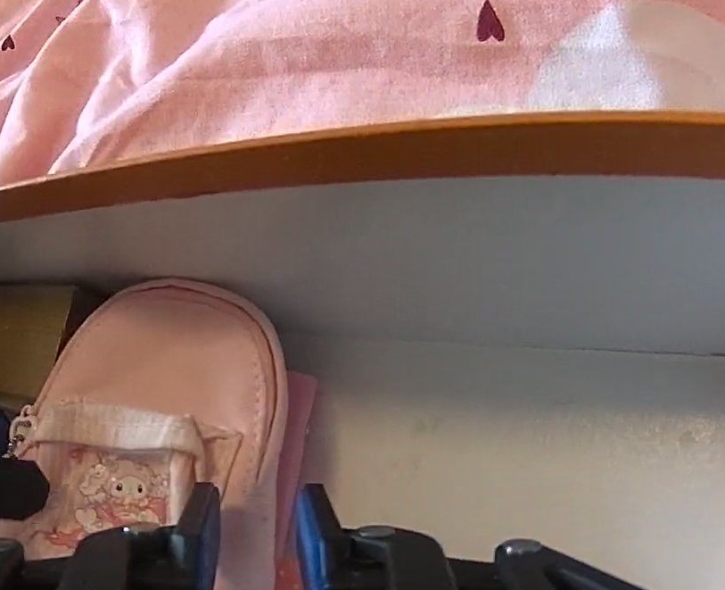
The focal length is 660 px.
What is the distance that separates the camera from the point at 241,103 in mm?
250

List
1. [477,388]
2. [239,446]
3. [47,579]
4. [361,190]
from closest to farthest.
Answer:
[47,579] < [361,190] < [239,446] < [477,388]

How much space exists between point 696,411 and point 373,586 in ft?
0.44

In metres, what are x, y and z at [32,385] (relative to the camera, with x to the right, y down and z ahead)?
(-0.110, 0.030, 0.203)

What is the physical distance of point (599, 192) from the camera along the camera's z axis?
0.398 ft

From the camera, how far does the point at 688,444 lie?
0.578 feet

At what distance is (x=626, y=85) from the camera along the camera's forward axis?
0.624ft

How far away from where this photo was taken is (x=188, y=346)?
19.5 centimetres

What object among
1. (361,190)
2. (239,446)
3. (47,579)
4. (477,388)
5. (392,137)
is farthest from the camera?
(477,388)

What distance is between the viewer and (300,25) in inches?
9.63

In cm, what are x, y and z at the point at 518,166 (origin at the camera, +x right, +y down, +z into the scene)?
(2.9, -2.4, 12.0)

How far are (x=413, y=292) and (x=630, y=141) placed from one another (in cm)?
8.9

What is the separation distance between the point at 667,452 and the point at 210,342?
140 millimetres

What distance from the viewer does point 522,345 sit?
20.3 cm

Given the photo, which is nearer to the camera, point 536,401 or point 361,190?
point 361,190

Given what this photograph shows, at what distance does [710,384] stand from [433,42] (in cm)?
14.2

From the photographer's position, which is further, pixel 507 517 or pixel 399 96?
pixel 399 96

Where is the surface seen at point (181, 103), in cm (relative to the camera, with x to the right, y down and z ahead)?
(-7.2, -8.0, 26.0)

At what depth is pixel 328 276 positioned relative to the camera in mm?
186

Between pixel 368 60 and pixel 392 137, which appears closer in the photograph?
pixel 392 137

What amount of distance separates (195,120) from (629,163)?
19.1 centimetres

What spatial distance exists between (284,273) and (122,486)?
0.08 metres

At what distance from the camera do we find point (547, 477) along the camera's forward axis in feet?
0.62
